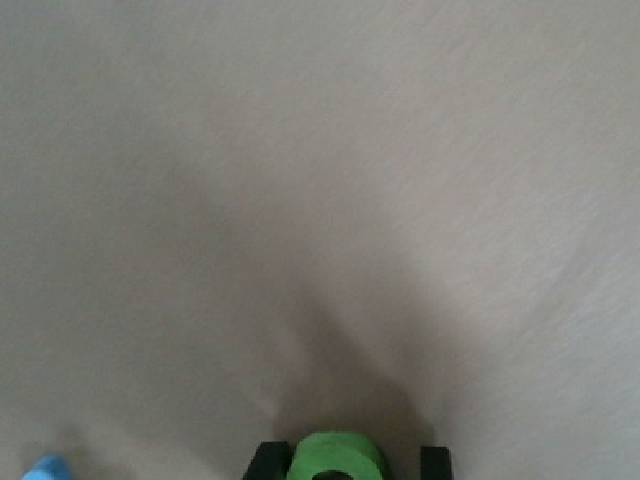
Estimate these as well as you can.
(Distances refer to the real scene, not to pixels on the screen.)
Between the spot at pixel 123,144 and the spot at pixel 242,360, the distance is six centimetres.
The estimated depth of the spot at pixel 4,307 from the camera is sixteen centimetres.
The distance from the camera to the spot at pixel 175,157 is fifteen centimetres.
